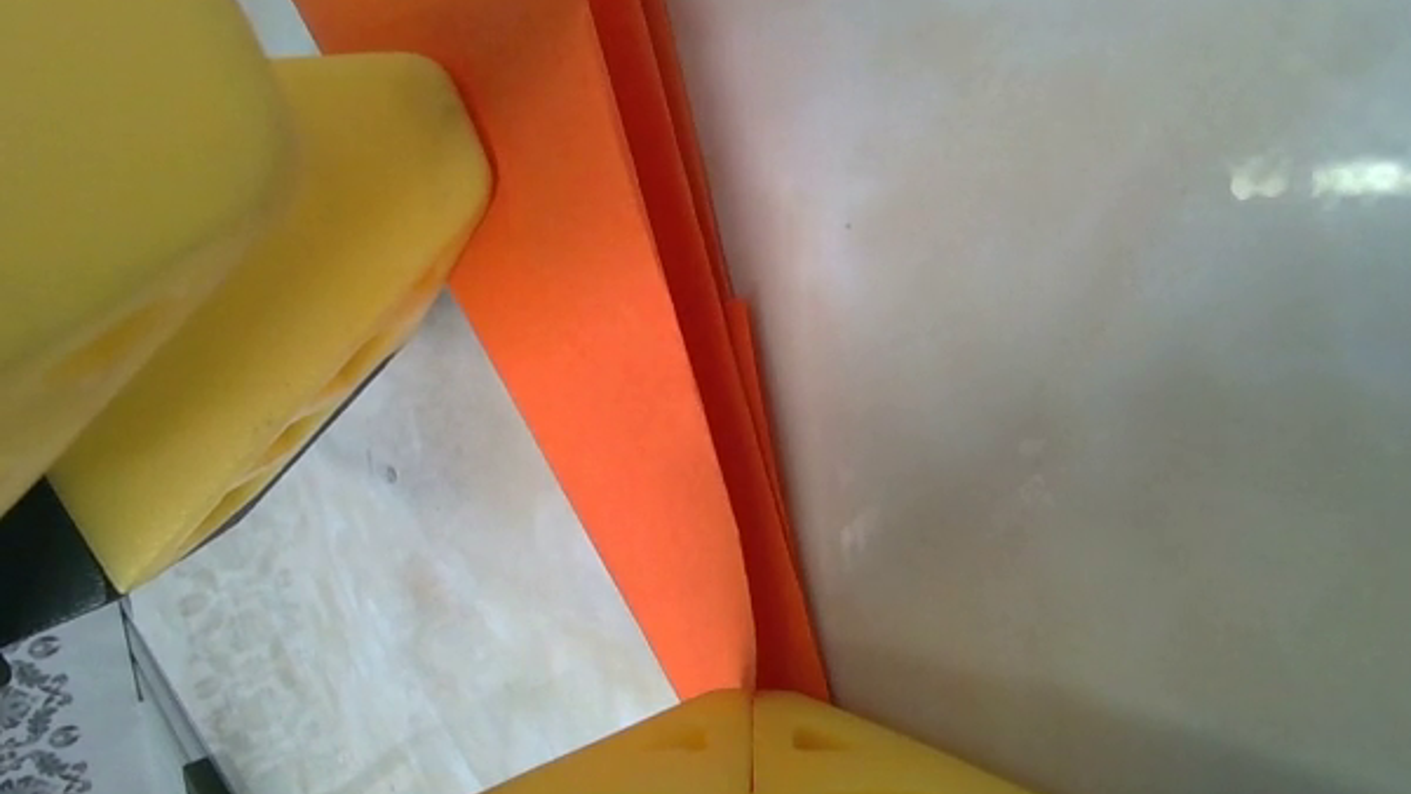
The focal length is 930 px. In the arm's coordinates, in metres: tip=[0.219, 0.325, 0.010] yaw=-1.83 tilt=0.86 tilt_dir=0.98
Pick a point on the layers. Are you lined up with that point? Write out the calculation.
Layers: pixel (588, 238)
Spot straight below the gripper: (780, 725)
Error right in the picture: about -0.015 m
Error up in the picture: about 0.049 m
Picture right, in the arm's axes = (cos(yaw), sin(yaw)) = (cos(-1.83), sin(-1.83)) = (-0.256, -0.967)
Picture up, in the arm's axes = (-sin(yaw), cos(yaw)) = (0.967, -0.256)
Move = error right * picture right + error up * picture up = -0.015 * (-0.256, -0.967) + 0.049 * (0.967, -0.256) = (0.051, 0.002) m
Target = tip + move = (0.219, 0.325) + (0.051, 0.002) = (0.270, 0.327) m
Length of the move = sqrt(0.051^2 + 0.002^2) = 0.051 m
Lined up (within 0.02 m)? 0.051 >= 0.02, so no
